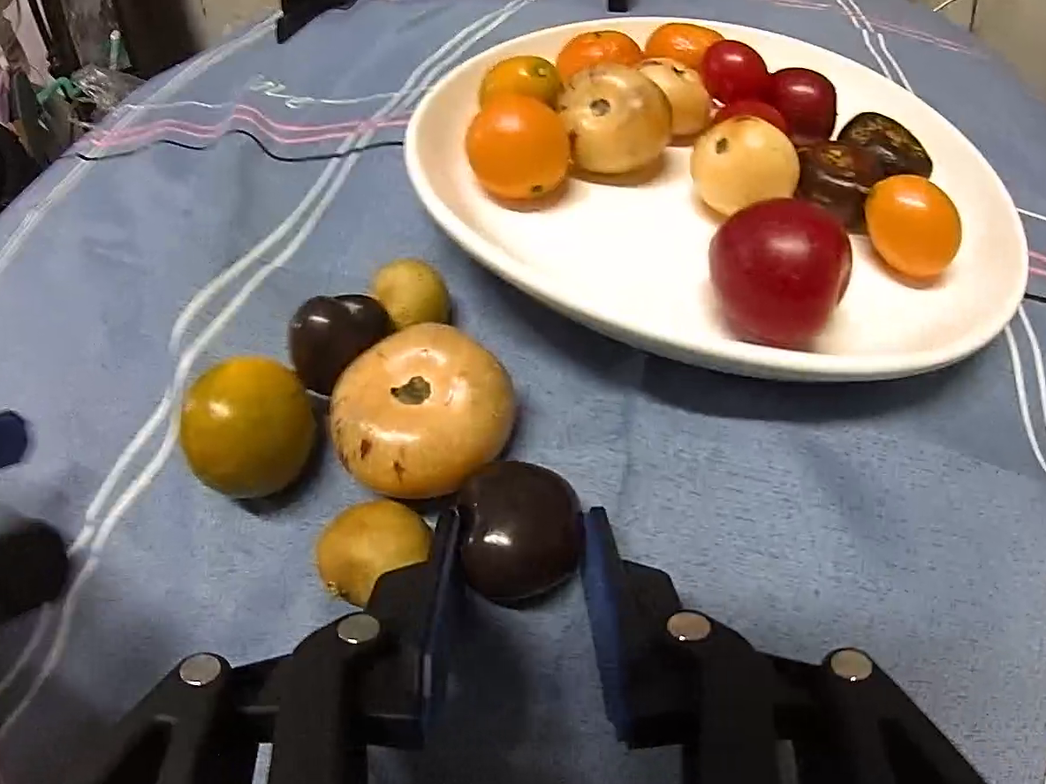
> In top-left-origin pixel coordinates, would checking whether the y of the small yellow fruit at (372,549) is below the y of the tan fruit at (423,410) numerically return true?
No
> Reading the picture downward from its upper edge, which comes last, the small yellow fruit at (372,549) or the tan fruit at (423,410)?
The small yellow fruit
